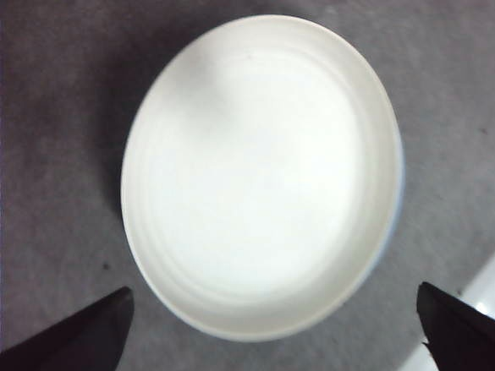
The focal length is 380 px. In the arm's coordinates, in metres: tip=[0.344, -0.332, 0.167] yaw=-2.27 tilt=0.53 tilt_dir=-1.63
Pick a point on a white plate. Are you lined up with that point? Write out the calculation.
White plate: at (258, 169)
Spot straight below the gripper: (187, 238)
Gap right in the picture ≈ 0.050 m
Gap up in the picture ≈ 0.045 m
Picture right, in the arm's axes = (cos(yaw), sin(yaw)) = (cos(-2.27), sin(-2.27)) = (-0.644, -0.765)
Picture up, in the arm's axes = (-sin(yaw), cos(yaw)) = (0.765, -0.644)
Move = gap right · picture right + gap up · picture up = 0.050 · (-0.644, -0.765) + 0.045 · (0.765, -0.644) = (0.002, -0.067) m
New position = tip + move = (0.344, -0.332) + (0.002, -0.067) = (0.346, -0.399) m
Length of the move = √(0.002² + (-0.067)²) = 0.067 m
Lined up (within 0.02 m)? 0.067 ≥ 0.02, so no
